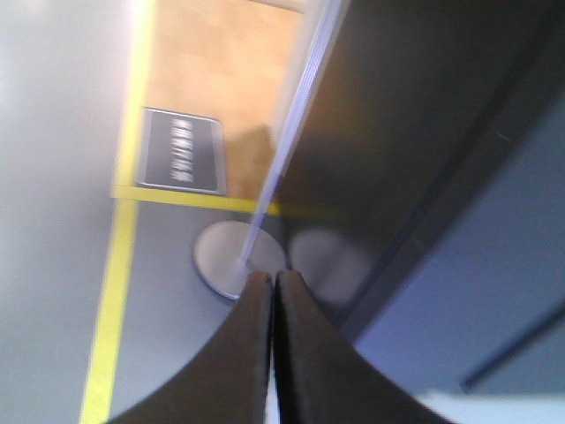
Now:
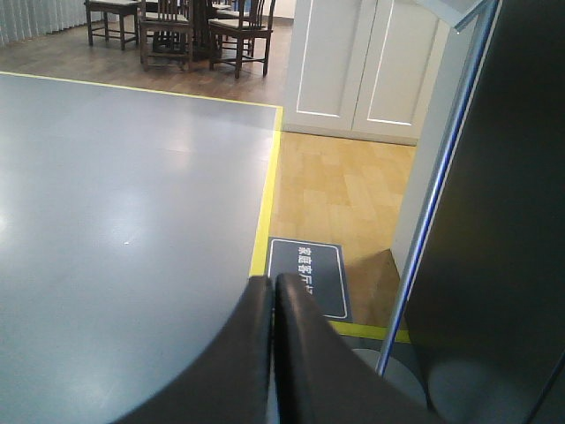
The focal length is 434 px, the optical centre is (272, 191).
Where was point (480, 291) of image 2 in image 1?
[340, 174]
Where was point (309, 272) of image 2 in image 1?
[185, 146]
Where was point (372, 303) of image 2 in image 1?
[246, 177]
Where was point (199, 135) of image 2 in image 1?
out of view
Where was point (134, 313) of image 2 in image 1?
out of view
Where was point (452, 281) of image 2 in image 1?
[318, 163]
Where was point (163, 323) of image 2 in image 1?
[21, 200]
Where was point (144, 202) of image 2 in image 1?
out of view
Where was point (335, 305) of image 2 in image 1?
[209, 179]
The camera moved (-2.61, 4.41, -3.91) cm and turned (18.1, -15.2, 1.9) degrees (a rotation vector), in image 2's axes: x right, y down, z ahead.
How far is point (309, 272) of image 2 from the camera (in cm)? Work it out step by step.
In image 1: (185, 146)
Lens distortion: small
Without the rotation = (185, 146) rotated by (-18.1, 15.2, -1.9) degrees = (303, 286)
Parallax in y = 286 − 272 = 14 px
Pixels from centre = 286 − 191 = 95 px
Depth = (focal length × move down − pixels from centre × move ahead) ÷ parallax = (434 × 4.41 − 95 × (-3.91)) ÷ 14 = (1913.94 − (-371.45)) ÷ 14 = 2285.39 ÷ 14 = 163.2 cm
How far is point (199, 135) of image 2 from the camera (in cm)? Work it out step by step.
In image 1: out of view, so can't triangulate
Estimated depth ≈ 279.2 cm
